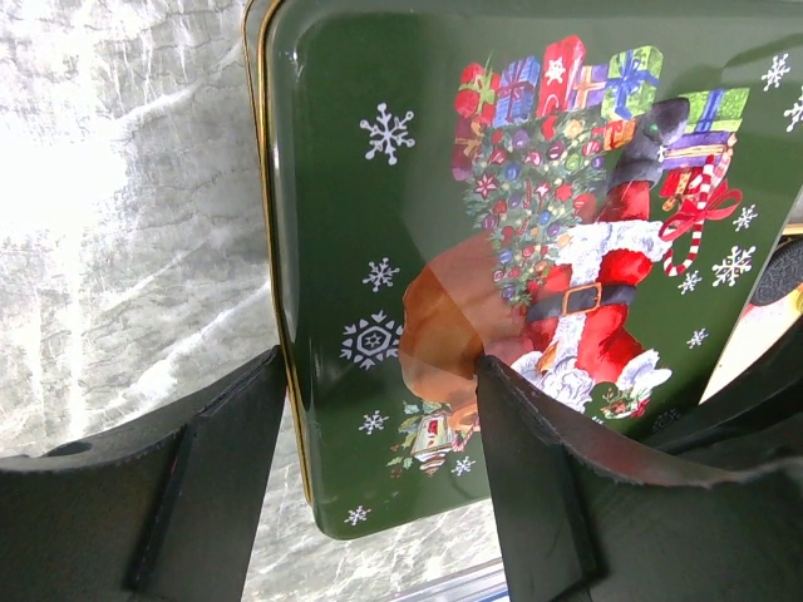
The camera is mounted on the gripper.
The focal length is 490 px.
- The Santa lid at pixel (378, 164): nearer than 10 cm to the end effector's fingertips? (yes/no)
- yes
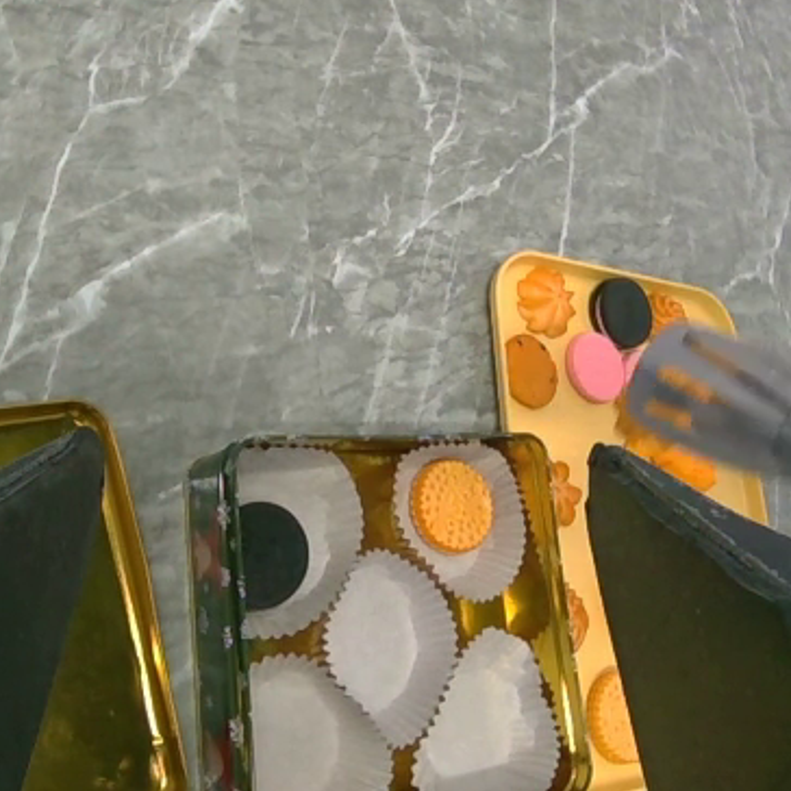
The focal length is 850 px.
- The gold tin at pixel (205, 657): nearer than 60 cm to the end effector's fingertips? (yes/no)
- yes
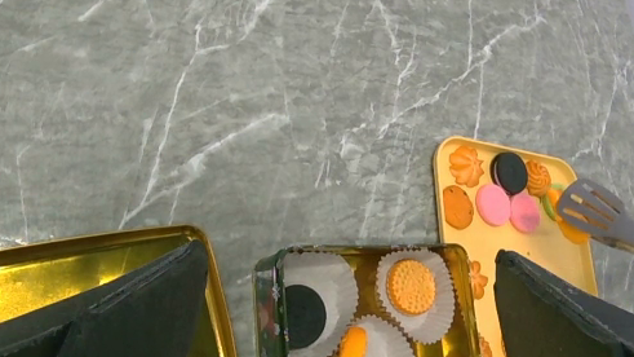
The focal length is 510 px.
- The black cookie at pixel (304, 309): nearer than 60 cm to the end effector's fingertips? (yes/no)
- yes
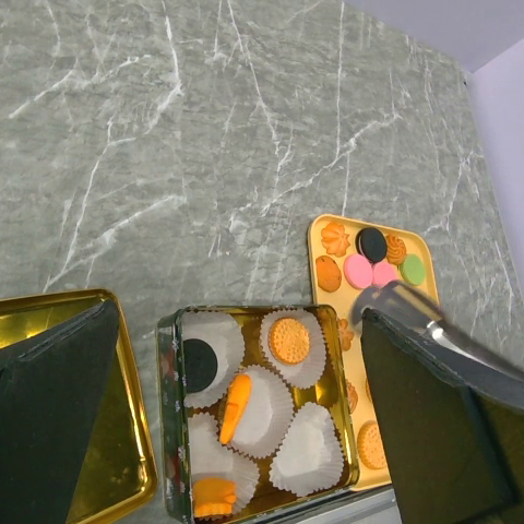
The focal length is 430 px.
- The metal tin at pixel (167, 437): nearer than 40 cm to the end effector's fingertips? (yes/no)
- yes
